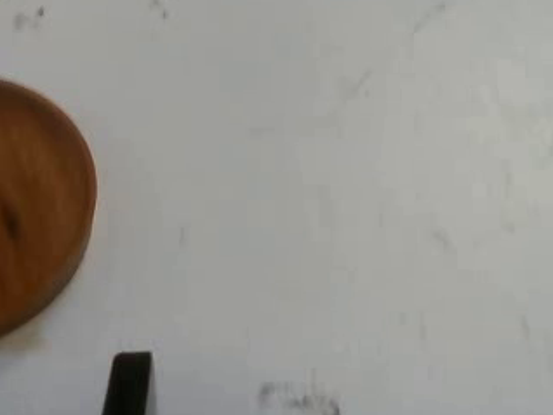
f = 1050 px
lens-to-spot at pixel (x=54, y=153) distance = 491 millimeters
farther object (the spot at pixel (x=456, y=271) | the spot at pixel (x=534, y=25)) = The spot at pixel (x=534, y=25)
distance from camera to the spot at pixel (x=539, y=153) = 510 millimeters
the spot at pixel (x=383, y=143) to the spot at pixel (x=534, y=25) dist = 114 millimeters
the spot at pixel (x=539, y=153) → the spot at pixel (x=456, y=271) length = 80 millimeters
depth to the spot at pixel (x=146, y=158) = 509 millimeters
